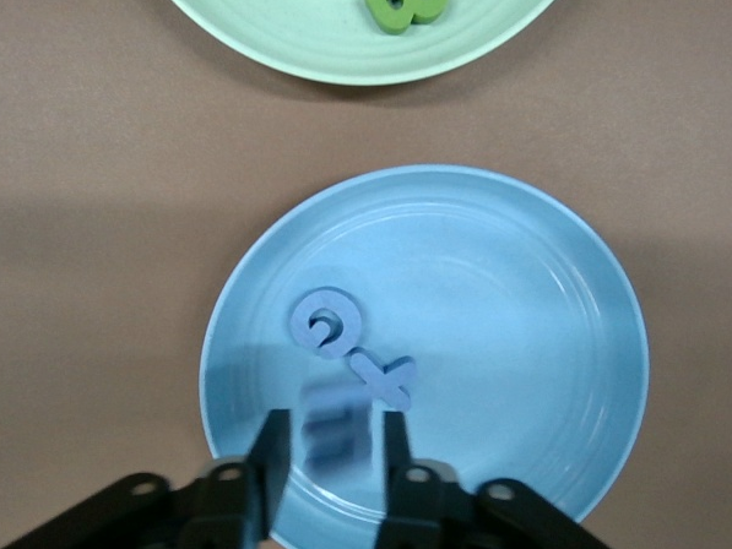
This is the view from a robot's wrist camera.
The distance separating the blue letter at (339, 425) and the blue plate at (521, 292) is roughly 4.2 inches.
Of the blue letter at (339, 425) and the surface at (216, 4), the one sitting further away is the blue letter at (339, 425).
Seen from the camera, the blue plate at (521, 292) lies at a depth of 8.5 inches.
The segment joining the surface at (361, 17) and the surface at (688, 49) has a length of 5.7 inches.
